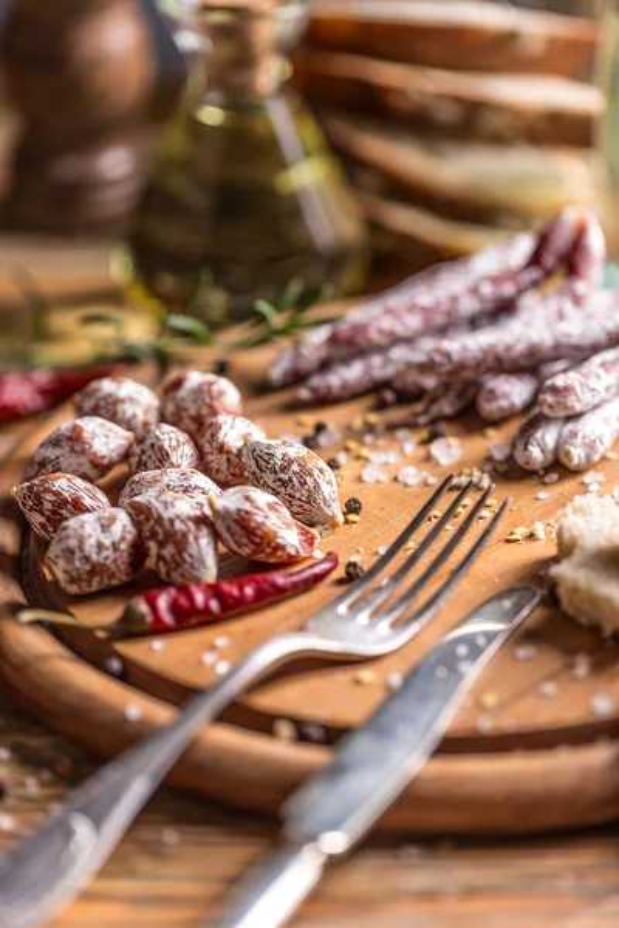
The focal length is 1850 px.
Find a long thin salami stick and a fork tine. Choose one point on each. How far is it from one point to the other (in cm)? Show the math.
Long thin salami stick: at (446, 294), depth: about 60.7 cm
Fork tine: at (392, 548), depth: about 48.9 cm
Gap in the image plane: about 8.1 cm
Depth gap = 60.7 - 48.9 = 11.8 cm
Straight-line distance = sqrt(gap in the image plane^2 + depth gap^2) = sqrt(8.1^2 + 11.8^2) = 14.3 cm
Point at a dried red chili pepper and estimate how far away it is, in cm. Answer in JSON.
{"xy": [201, 599], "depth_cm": 46.7}
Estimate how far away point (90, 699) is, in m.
0.449
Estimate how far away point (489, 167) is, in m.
0.752
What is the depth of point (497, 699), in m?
0.443
